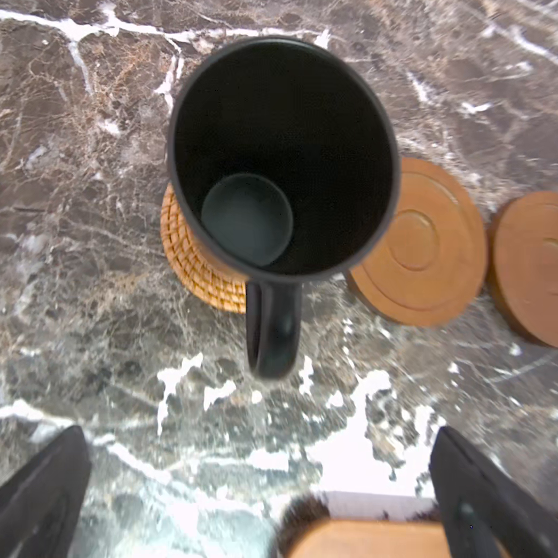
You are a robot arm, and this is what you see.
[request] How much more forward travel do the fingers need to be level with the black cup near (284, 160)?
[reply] 13.8 centimeters.
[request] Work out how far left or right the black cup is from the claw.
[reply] Right: 1.8 centimeters.
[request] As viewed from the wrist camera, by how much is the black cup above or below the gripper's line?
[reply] Up: 3.5 centimeters.
